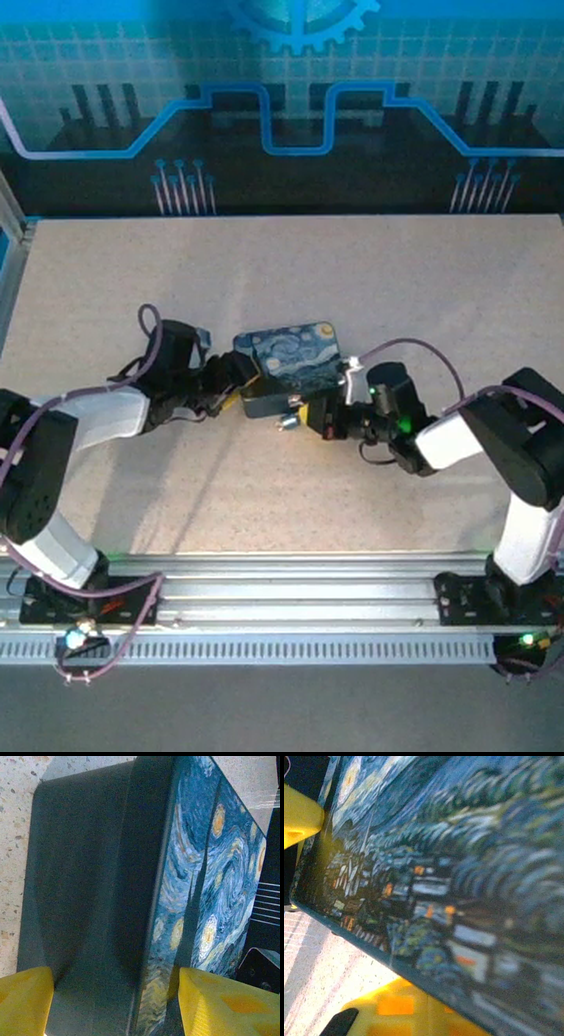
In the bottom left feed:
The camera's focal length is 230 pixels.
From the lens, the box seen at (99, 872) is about 7.4 centimeters away.
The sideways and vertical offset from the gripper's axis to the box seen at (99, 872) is 0.5 centimeters left and 4.6 centimeters up.
